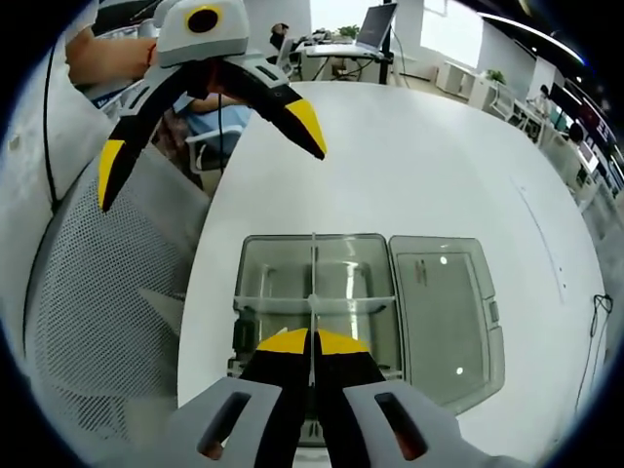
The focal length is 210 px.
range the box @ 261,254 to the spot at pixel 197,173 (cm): 100.1
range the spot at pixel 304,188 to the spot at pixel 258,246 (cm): 12.0
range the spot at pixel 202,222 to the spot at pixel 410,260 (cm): 24.9
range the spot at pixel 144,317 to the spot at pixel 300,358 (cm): 19.0
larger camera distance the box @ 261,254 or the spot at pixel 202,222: spot at pixel 202,222
